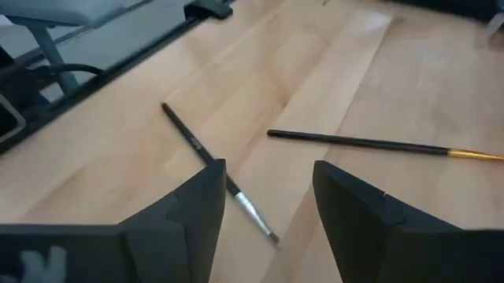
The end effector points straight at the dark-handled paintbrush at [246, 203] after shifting 0.013 m to the left and 0.034 m down.
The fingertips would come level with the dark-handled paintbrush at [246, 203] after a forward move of 0.037 m.
